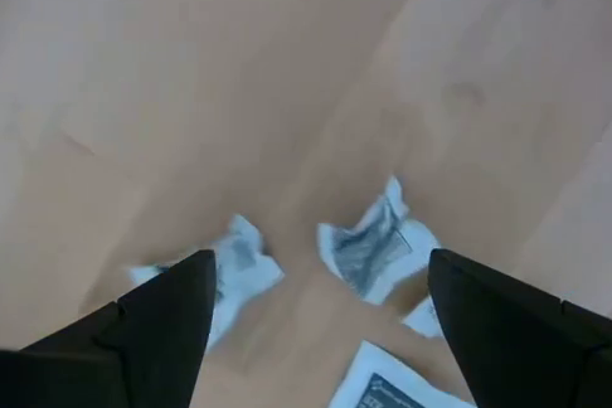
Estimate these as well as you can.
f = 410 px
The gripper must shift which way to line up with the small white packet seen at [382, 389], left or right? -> Right.
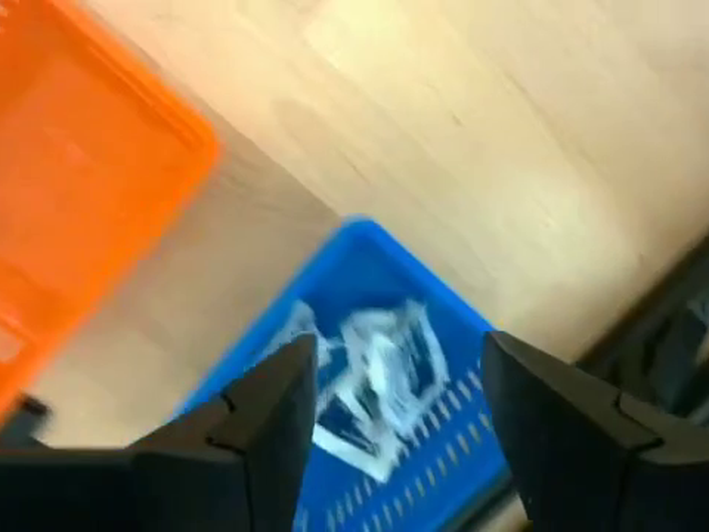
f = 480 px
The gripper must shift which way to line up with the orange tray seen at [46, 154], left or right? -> Left.
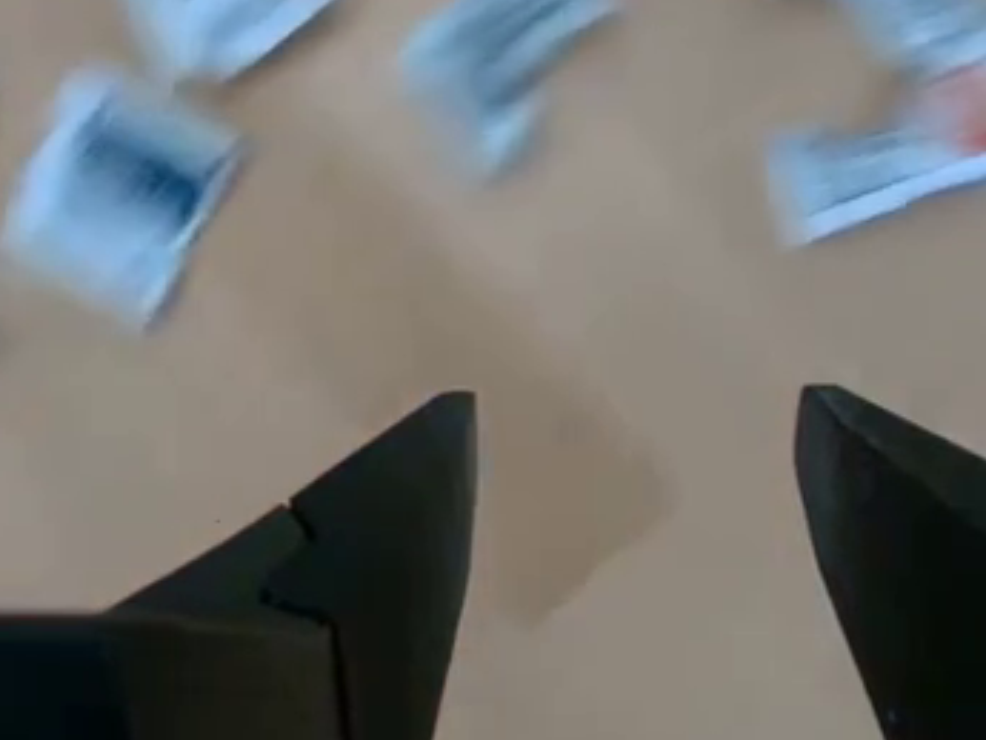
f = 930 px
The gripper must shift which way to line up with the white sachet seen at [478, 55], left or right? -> Left.
